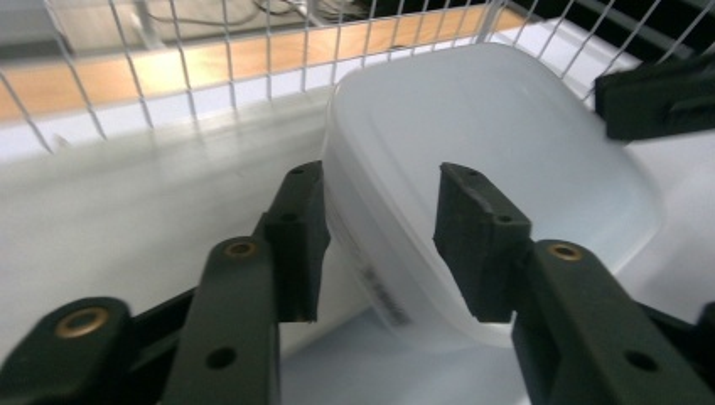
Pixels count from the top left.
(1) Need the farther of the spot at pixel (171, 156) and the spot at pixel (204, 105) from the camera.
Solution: the spot at pixel (204, 105)
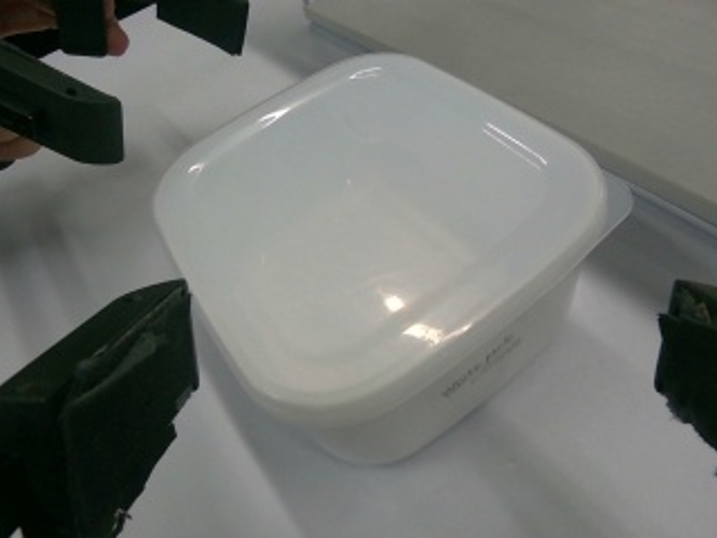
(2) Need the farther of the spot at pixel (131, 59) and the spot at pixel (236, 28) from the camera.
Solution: the spot at pixel (131, 59)
